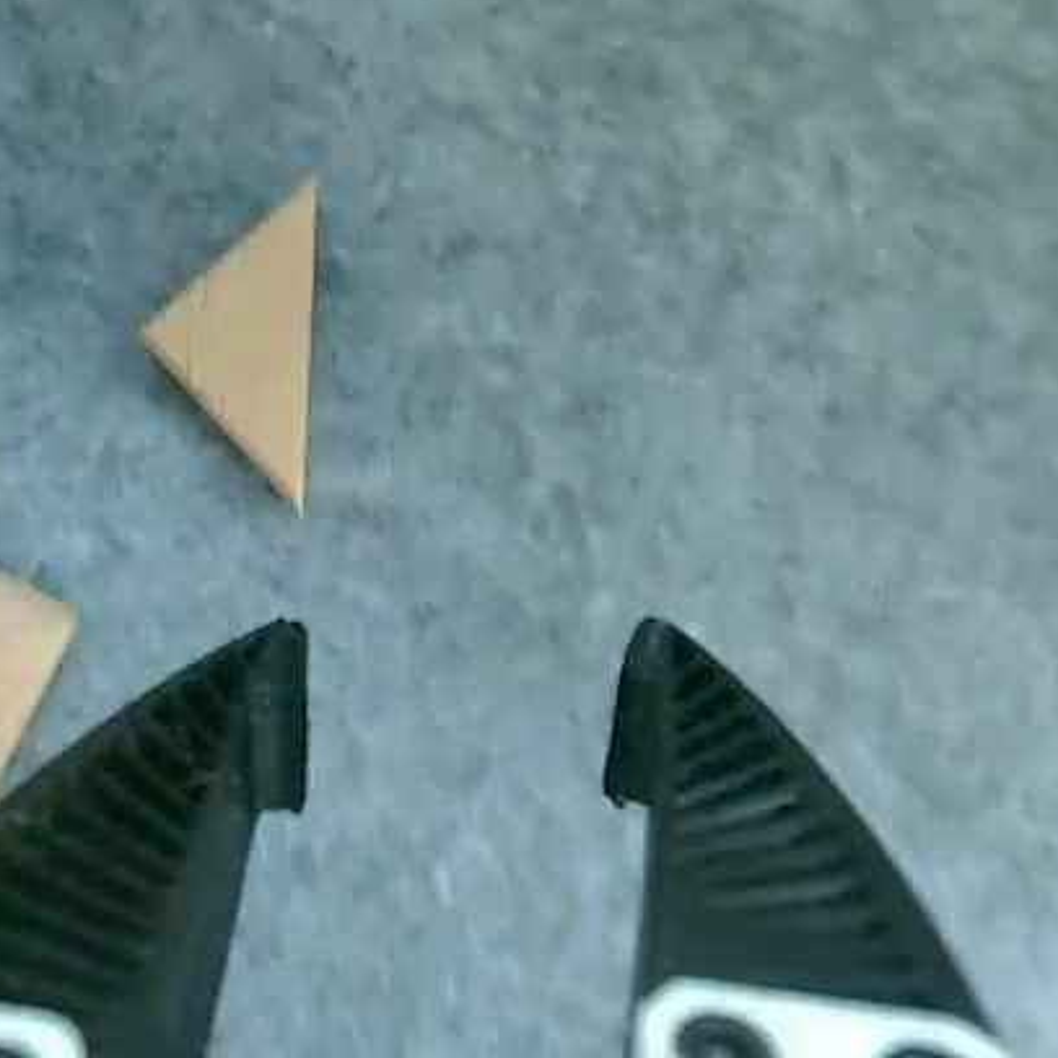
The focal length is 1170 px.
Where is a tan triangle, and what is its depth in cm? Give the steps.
Position in the image: (250, 338)
Edge pixels: (141, 339), (312, 345)
Size in the image = √((312 - 141)² + (345 - 339)²) = 171 px
Actual size ≈ 2.4 cm
Distance = focal length × actual size / size in the image = 1170 × 2.4 / 171 = 16.4 cm
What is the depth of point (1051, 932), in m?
0.182
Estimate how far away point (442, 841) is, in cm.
17.5
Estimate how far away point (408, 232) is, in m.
0.179
